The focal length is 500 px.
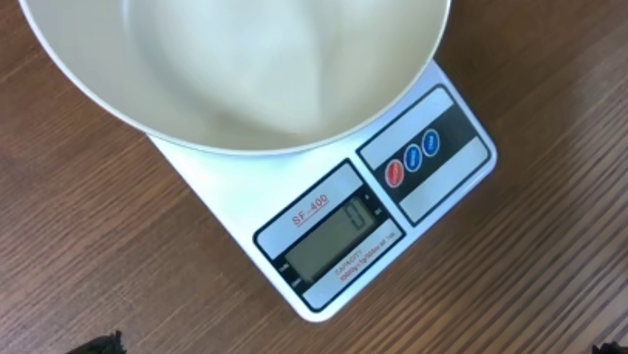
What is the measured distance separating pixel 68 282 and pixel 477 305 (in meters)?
0.226

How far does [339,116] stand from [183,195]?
10.1cm

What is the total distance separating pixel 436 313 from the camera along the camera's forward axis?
0.290m

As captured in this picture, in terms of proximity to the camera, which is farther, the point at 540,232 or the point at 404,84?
the point at 540,232

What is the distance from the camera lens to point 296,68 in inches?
10.31

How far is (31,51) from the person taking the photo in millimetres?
287

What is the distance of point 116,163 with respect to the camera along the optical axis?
283 millimetres

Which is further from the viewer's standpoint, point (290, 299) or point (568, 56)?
point (568, 56)

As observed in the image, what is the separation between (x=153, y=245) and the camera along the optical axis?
279 mm

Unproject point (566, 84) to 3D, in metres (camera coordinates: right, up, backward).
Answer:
(0.170, 0.063, -0.321)

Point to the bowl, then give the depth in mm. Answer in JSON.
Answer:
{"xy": [229, 25], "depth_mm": 261}

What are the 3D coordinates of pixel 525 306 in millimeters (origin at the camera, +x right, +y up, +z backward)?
(131, -81, -297)

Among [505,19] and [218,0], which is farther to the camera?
[505,19]

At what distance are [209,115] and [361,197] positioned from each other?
0.295 ft

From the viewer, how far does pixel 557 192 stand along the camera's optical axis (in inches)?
12.19

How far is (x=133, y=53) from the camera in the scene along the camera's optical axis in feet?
0.802

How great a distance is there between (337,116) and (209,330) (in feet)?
0.440

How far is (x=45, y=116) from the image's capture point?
0.283m
